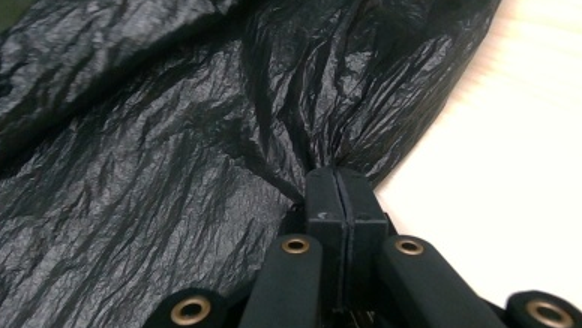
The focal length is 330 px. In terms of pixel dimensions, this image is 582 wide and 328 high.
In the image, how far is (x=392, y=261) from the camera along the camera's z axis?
6.7 cm

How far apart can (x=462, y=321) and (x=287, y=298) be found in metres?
0.029

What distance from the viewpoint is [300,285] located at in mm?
60

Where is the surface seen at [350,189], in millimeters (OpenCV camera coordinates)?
(17, 7, 92)

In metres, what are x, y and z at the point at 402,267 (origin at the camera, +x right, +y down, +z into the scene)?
(0.023, 0.021, 0.065)

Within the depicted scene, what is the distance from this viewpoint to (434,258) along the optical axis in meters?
0.067

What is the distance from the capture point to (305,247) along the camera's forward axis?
0.072 m

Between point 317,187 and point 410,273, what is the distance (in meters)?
0.038

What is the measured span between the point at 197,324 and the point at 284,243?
26 millimetres

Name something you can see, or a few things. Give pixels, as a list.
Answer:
- bag (267,125)

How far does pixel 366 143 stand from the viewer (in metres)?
0.124

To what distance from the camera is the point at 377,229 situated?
78mm

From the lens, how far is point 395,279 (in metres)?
0.064

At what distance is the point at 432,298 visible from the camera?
55 millimetres
